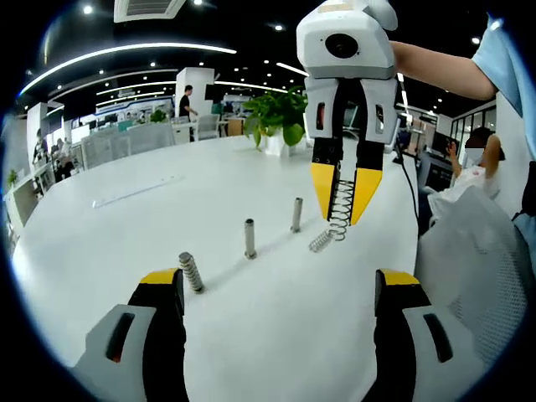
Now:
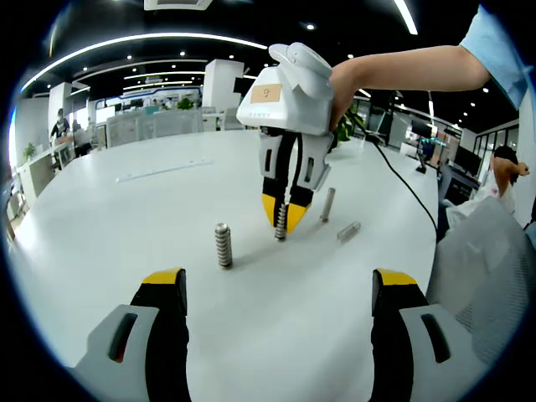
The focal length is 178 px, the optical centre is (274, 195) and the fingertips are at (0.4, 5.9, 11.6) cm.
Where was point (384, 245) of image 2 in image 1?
[364, 248]
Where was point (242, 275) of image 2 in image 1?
[216, 296]
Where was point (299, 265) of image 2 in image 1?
[273, 280]
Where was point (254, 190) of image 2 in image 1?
[225, 205]
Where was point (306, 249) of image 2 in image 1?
[278, 262]
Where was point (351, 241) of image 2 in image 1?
[325, 248]
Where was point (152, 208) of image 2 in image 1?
[130, 234]
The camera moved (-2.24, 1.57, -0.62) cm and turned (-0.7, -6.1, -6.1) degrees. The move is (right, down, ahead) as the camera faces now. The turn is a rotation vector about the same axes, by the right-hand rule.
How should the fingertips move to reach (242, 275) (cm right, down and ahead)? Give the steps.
Same point in image 1: (216, 296)
Lens distortion: too large to triangulate
Estimated depth ~ 18.0 cm
Right of the camera ~ -3.6 cm
Down from the camera ~ 8.8 cm
From the fingertips = (right, down, depth) - fingertips = (-3.6, 8.8, 18.0) - (0.4, 5.9, 11.6) = (-4.0, 2.9, 6.4) cm
Would the fingertips close on that exact spot? no
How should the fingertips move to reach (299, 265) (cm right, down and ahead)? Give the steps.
Same point in image 1: (273, 280)
Lens distortion: too large to triangulate
Estimated depth ~ 20.1 cm
Right of the camera ~ 3.0 cm
Down from the camera ~ 8.5 cm
From the fingertips = (right, down, depth) - fingertips = (3.0, 8.5, 20.1) - (0.4, 5.9, 11.6) = (2.6, 2.6, 8.5) cm
Would the fingertips close on that exact spot? no
